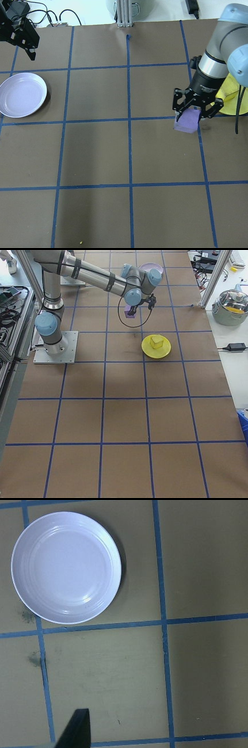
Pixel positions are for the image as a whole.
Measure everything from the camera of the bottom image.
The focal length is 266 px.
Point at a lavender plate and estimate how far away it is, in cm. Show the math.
Location: (66, 566)
Opposite edges: (66, 511), (66, 624)
Size in the image = 624 − 511 = 113 px
Real size ≈ 20.0 cm
Depth = focal length × real size / size in the image = 266 × 20.0 / 113 = 47.1 cm
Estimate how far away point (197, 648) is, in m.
0.511
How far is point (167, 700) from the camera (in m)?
0.523
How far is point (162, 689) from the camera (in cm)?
52.1
